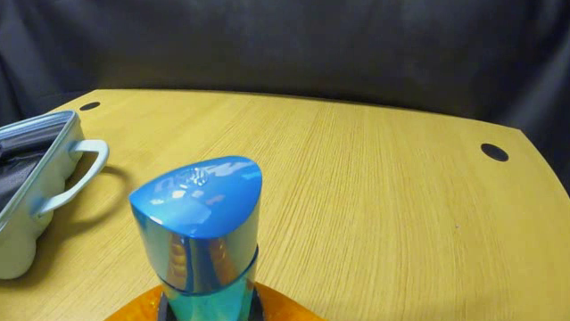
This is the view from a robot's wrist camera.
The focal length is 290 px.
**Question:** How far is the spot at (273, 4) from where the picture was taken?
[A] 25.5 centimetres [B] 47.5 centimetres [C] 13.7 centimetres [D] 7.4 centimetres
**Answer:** B

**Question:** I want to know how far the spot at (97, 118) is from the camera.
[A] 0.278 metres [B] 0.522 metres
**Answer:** B

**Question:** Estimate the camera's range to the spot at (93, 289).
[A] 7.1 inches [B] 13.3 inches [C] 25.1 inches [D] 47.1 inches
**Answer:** A

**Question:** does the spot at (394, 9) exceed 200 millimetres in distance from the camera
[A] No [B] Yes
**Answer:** B

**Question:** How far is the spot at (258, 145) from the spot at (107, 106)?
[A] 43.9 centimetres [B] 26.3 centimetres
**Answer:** A

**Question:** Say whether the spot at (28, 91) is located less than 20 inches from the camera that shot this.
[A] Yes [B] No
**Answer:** B

